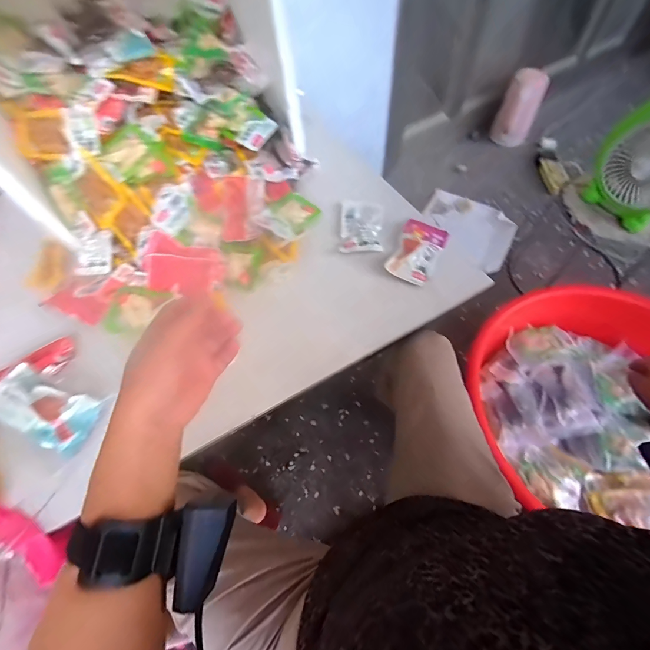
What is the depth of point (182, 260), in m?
0.562
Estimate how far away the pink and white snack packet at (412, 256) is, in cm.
58.1
